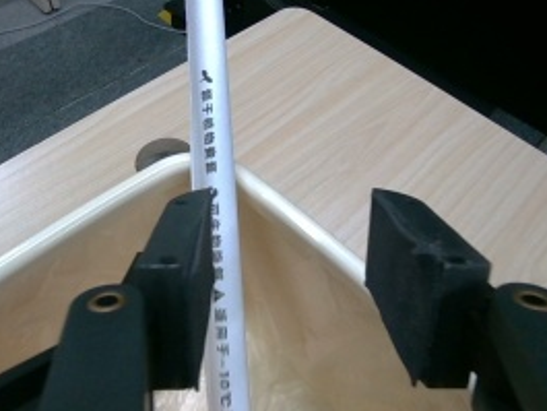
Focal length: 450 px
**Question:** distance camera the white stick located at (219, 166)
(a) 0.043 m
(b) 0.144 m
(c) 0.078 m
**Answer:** b

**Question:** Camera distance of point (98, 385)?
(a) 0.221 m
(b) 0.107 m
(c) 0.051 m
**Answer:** c

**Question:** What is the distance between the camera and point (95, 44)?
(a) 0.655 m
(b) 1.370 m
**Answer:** b

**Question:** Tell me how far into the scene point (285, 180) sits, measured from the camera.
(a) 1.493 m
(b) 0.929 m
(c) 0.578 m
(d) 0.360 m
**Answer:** d

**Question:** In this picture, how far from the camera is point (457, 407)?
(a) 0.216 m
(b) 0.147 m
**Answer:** b

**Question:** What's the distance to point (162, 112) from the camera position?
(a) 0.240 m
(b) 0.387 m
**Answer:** b

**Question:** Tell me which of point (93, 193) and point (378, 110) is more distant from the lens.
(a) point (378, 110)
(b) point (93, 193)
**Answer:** a

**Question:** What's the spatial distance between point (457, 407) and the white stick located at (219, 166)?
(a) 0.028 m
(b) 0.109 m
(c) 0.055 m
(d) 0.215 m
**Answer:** b

